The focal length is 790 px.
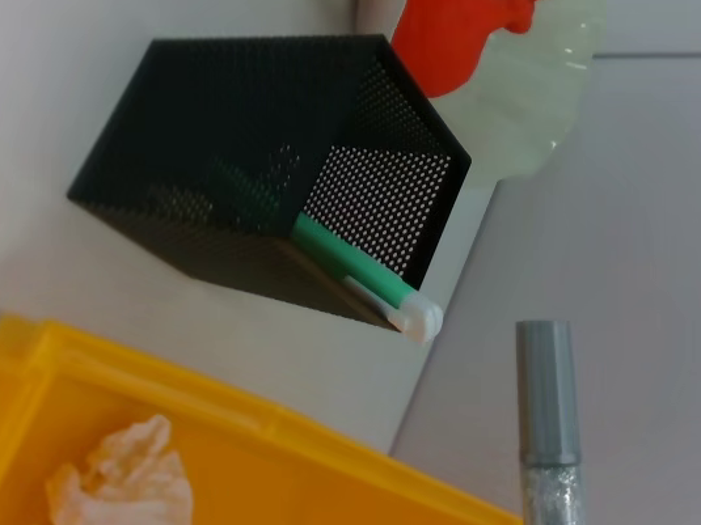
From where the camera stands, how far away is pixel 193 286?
1.117 feet

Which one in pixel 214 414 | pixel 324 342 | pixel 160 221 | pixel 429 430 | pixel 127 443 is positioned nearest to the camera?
pixel 214 414

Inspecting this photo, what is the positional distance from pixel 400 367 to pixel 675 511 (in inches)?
6.54

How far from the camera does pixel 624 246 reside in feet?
1.522

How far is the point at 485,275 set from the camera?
50.6cm

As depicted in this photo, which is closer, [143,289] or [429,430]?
[143,289]

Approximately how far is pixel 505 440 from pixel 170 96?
275mm

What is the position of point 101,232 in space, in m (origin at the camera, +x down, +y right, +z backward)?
(-0.011, -0.094, -0.302)

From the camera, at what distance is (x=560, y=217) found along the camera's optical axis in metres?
0.496

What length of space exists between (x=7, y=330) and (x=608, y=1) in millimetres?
470

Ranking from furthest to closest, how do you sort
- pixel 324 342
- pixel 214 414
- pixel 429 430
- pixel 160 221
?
1. pixel 429 430
2. pixel 324 342
3. pixel 160 221
4. pixel 214 414

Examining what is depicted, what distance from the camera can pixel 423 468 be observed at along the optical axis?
0.468 m

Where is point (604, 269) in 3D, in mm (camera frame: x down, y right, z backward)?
(4, 149, -464)

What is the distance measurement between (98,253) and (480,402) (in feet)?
0.829

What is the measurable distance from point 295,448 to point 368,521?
0.181 m

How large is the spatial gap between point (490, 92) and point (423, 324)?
0.240 m

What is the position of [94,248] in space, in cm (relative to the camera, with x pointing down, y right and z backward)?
(-0.5, -9.6, -30.1)

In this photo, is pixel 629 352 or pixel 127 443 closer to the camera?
pixel 127 443

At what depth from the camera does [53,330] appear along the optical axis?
0.730 feet

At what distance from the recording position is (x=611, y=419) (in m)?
0.423

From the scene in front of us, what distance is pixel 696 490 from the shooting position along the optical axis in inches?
15.18

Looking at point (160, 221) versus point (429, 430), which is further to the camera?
point (429, 430)

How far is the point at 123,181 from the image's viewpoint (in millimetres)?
275
